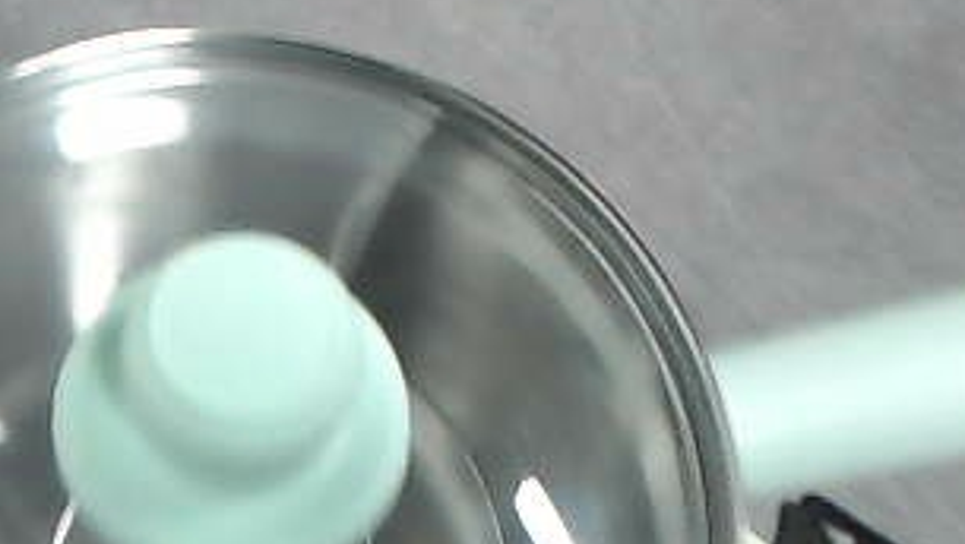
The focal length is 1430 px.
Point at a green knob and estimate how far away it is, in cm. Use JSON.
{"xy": [232, 409], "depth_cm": 18.1}
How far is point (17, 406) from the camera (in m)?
0.233
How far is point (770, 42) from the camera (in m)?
0.465
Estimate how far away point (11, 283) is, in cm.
23.7
